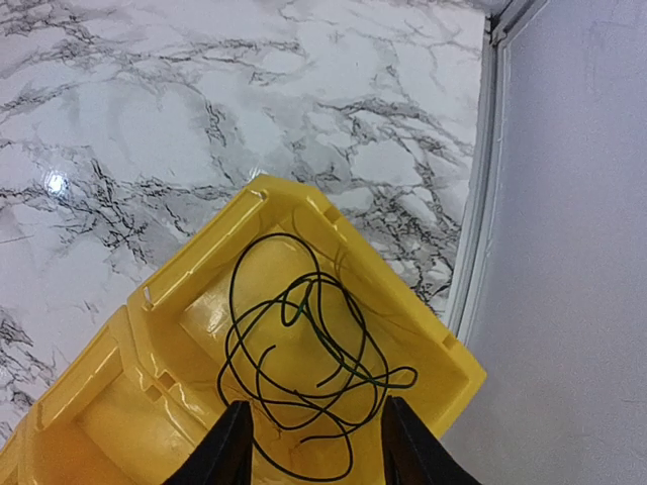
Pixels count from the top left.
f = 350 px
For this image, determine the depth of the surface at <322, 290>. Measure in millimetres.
234

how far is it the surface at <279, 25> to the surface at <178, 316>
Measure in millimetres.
262

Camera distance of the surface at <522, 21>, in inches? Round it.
12

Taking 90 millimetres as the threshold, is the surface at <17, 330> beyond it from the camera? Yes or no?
yes

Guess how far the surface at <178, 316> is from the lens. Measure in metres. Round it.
0.22

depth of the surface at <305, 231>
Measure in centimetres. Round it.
21

